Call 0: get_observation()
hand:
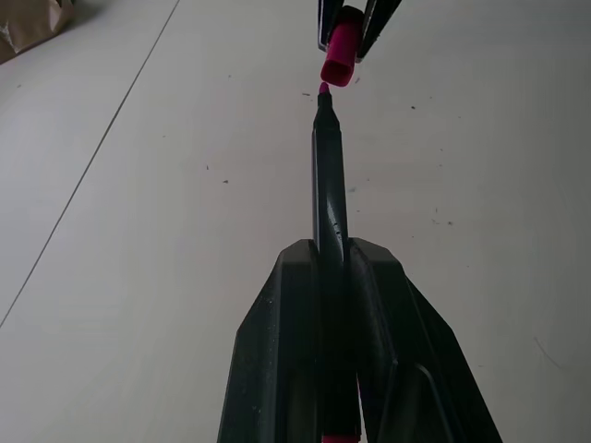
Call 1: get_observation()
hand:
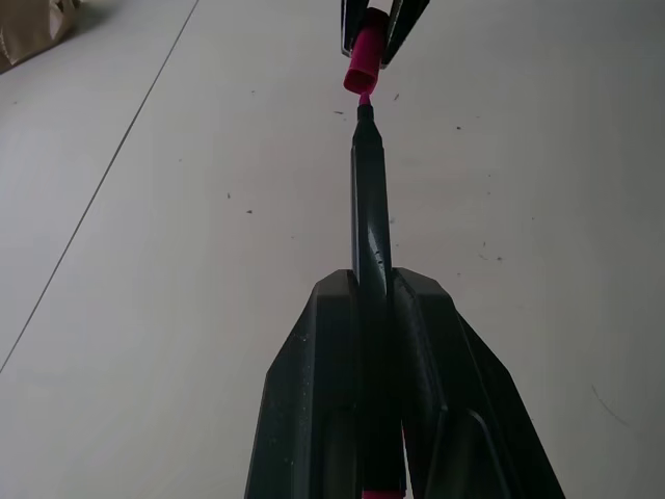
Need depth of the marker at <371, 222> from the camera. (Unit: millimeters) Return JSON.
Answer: {"result_mm": 100}
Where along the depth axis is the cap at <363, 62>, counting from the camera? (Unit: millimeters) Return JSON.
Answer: {"result_mm": 114}
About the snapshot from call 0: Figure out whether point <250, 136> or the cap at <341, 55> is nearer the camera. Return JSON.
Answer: {"result": "cap at <341, 55>"}
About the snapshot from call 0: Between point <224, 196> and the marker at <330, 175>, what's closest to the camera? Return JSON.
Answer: {"result": "marker at <330, 175>"}
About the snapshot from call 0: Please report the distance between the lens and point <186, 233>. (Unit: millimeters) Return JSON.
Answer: {"result_mm": 200}
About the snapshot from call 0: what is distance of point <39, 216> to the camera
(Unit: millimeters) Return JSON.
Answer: {"result_mm": 239}
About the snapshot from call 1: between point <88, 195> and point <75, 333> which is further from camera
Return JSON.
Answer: {"result": "point <88, 195>"}
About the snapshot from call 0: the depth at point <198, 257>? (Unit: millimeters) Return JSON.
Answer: {"result_mm": 190}
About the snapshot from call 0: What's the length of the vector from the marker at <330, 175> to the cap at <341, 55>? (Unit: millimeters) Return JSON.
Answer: {"result_mm": 40}
